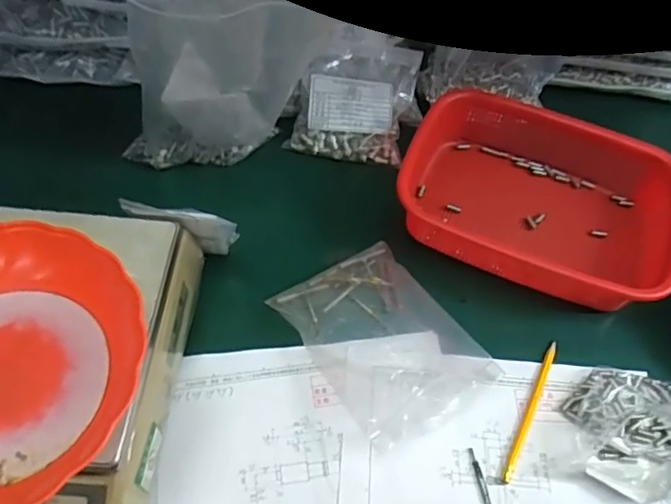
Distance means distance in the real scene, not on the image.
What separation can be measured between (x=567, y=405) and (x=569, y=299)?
114mm

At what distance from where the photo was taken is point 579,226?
627 millimetres

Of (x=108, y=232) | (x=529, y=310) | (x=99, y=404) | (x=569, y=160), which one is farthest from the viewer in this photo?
(x=569, y=160)

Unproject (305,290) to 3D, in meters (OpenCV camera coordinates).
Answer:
(-0.031, 0.039, 0.580)

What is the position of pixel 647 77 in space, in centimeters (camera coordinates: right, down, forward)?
(39.1, -21.9, 71.8)

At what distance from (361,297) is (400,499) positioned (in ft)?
0.627

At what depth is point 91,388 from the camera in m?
0.409

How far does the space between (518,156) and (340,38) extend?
0.259m

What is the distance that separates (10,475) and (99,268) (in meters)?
0.147

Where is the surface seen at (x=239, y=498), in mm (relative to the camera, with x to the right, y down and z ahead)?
(-81, 208, 481)

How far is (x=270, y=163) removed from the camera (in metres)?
0.672

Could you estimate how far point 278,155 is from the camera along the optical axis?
676 mm

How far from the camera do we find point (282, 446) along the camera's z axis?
19.95 inches

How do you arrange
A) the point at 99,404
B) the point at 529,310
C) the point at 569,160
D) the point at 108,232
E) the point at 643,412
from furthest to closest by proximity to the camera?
the point at 569,160, the point at 529,310, the point at 643,412, the point at 108,232, the point at 99,404

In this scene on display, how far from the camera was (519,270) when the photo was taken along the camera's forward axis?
0.591m

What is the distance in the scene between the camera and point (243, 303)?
1.926ft

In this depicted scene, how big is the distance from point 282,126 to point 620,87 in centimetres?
43.1

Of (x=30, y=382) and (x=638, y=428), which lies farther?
(x=638, y=428)

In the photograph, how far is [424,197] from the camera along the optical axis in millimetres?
643

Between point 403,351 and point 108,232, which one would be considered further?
point 403,351

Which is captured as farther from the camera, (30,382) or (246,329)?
(246,329)

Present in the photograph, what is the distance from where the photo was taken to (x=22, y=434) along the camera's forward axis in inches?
15.30

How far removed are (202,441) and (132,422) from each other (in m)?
0.102
